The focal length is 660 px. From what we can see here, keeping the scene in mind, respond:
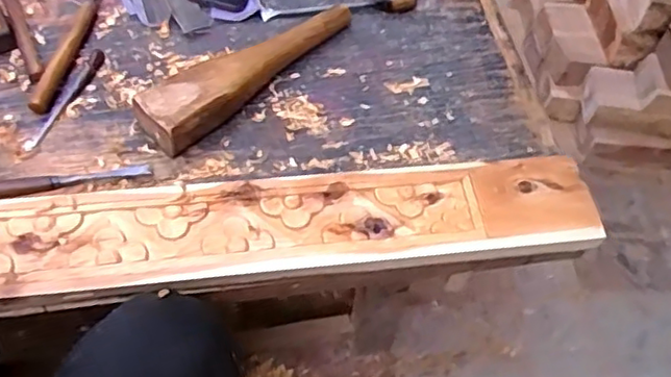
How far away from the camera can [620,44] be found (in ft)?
4.18

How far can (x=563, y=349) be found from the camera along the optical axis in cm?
110.6

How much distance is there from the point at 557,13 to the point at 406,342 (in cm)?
78.3

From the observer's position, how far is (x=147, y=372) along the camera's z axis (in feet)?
1.79

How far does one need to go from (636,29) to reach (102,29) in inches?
38.09

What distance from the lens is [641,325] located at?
3.744 ft

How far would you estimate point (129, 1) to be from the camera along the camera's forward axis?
0.81m

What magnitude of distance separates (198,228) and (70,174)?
0.521 ft

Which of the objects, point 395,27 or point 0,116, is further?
point 395,27

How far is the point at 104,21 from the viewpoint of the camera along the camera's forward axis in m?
0.79

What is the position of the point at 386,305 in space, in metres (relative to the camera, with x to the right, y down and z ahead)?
(0.072, 0.168, 0.949)

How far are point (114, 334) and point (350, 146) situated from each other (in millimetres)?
307

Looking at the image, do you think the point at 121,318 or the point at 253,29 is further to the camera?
the point at 253,29

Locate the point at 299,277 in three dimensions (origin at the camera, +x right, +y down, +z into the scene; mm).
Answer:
(-34, 83, 622)

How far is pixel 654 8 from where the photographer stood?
1.22 metres

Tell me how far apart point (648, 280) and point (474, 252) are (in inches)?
27.80

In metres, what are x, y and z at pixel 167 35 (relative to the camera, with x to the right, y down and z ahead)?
(-0.199, -0.181, 0.786)

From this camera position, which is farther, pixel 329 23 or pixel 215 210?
pixel 329 23

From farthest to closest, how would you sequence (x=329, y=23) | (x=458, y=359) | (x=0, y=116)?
(x=458, y=359), (x=329, y=23), (x=0, y=116)

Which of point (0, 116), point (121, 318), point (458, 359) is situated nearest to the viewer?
point (121, 318)

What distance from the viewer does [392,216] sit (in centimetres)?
63.8

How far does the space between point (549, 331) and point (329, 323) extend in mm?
384

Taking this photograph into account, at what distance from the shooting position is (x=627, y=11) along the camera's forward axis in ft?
4.13
